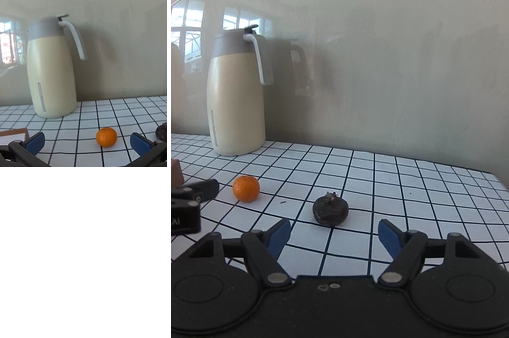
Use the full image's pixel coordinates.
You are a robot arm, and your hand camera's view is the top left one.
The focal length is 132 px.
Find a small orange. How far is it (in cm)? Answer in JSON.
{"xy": [106, 137], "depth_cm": 22.8}
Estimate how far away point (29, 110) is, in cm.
41.2
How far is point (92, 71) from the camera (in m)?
0.45
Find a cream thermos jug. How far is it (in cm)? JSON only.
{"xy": [51, 71], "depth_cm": 31.1}
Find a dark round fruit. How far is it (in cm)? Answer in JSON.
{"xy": [165, 134], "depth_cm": 22.0}
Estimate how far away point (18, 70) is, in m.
0.45
